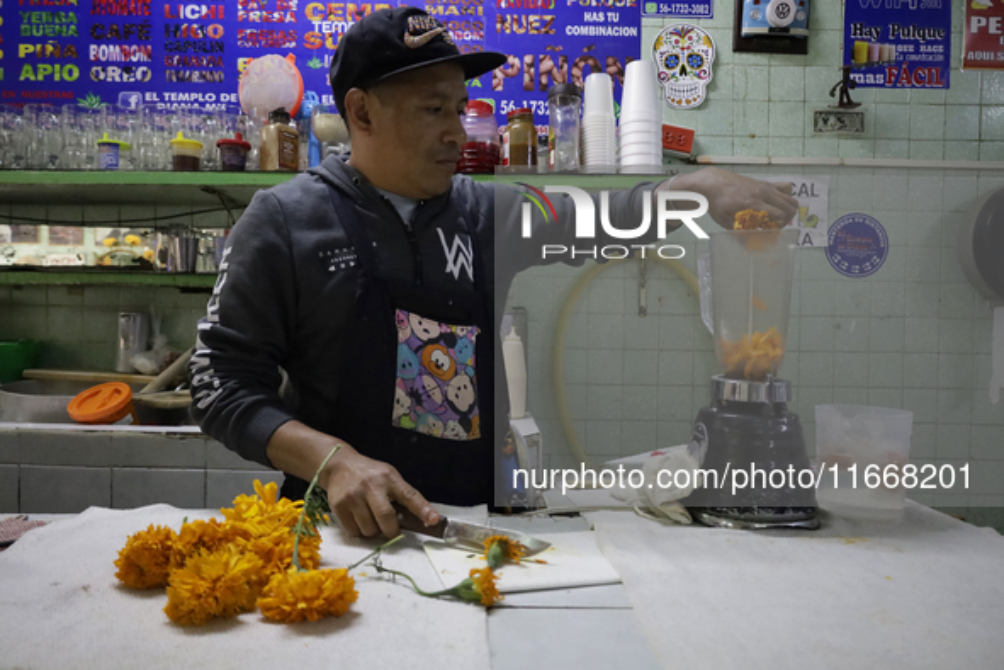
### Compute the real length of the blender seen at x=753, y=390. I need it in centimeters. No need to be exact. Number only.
37

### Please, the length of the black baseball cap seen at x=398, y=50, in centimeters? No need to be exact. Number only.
26

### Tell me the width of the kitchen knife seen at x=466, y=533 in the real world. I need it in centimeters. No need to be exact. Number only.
3

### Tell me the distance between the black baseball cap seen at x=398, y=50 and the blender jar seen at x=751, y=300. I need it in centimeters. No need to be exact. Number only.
65

